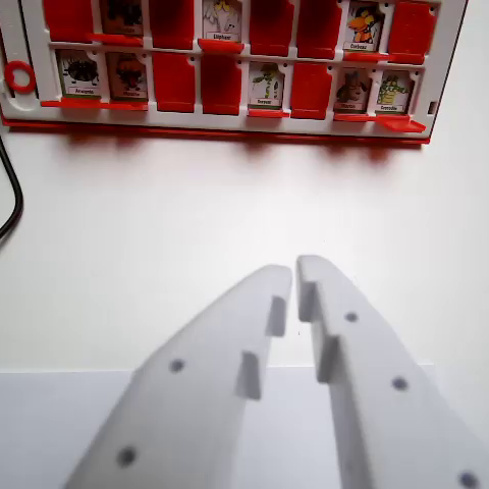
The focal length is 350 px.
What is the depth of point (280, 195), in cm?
25.3
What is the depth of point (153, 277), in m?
0.224
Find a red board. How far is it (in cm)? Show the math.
Position in the image: (173, 70)
Edges: (154, 83), (194, 81)
Apparent size = √((194 - 154)² + (83 - 81)²) = 40 px
Real size ≈ 2.6 cm
Distance = focal length · real size / apparent size = 350 · 2.6 / 40 = 22.8 cm
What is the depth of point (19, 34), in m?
0.220
